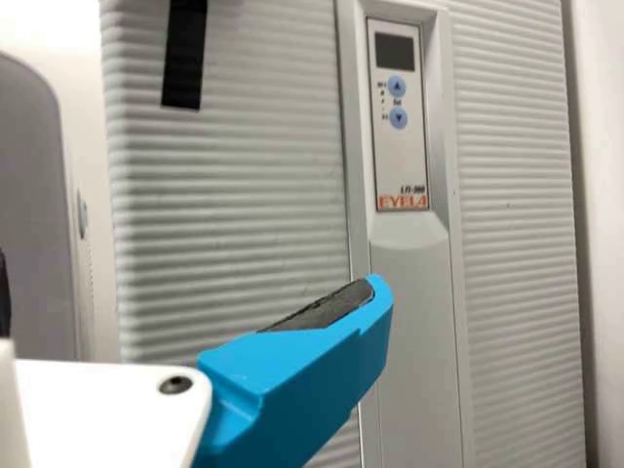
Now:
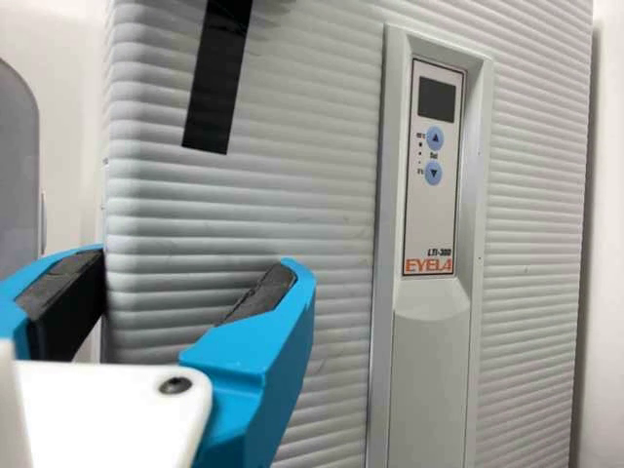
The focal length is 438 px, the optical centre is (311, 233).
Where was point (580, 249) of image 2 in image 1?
[571, 183]
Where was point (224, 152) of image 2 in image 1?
[198, 108]
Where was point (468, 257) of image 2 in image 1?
[442, 193]
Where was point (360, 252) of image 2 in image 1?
[331, 190]
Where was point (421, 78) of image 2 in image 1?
[377, 33]
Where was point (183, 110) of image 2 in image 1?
[160, 76]
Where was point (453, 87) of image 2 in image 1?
[411, 39]
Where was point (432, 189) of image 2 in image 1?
[399, 132]
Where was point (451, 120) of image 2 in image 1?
[412, 69]
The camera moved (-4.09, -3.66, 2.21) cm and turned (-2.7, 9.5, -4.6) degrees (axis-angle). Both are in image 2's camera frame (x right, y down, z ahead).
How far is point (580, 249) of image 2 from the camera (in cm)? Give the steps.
Match in image 1: (571, 183)
Lens distortion: small
Without the rotation = (571, 183) rotated by (2.7, -9.5, 4.6) degrees = (486, 183)
Shift in x = 486 - 580 = -94 px
Pixels from centre = 486 - 311 = 175 px
Depth = (focal length * move right - pixels from centre * move ahead) / shift = (438 * (-4.09) - 175 * 2.21) / (-94) = (-1791.42 - 386.75) / (-94) = -2178.17 / (-94) = 23.2 cm
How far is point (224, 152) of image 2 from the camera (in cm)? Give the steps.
Match in image 1: (198, 108)
Lens distortion: small
Without the rotation = (198, 108) rotated by (2.7, -9.5, 4.6) degrees = (126, 65)
Shift in x = 126 - 224 = -98 px
Pixels from centre = 126 - 311 = -185 px
Depth = (focal length * move right - pixels from centre * move ahead) / shift = (438 * (-4.09) - (-185) * 2.21) / (-98) = (-1791.42 - (-408.85)) / (-98) = -1382.57 / (-98) = 14.1 cm
